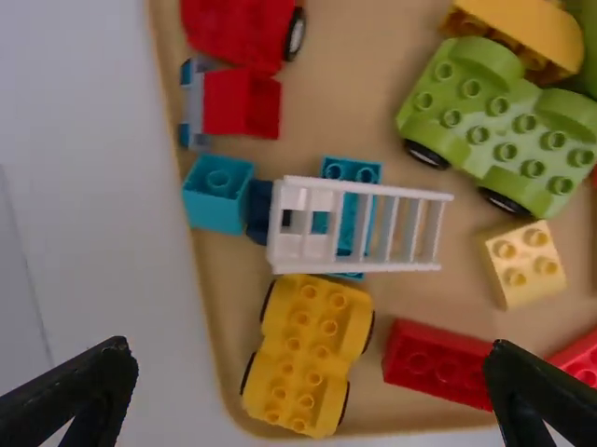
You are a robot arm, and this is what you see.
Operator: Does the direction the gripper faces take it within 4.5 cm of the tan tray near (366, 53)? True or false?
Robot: False.
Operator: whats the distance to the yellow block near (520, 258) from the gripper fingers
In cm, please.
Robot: 15.1
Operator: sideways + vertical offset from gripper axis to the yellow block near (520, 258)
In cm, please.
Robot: right: 11.4, then down: 2.7
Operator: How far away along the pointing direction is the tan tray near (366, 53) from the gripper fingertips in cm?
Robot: 15.5
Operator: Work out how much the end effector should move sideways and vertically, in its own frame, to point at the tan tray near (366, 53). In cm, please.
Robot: right: 3.3, then up: 7.1
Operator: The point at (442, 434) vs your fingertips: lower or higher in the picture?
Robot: Lower.
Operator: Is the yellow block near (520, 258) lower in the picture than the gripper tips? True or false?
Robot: False.
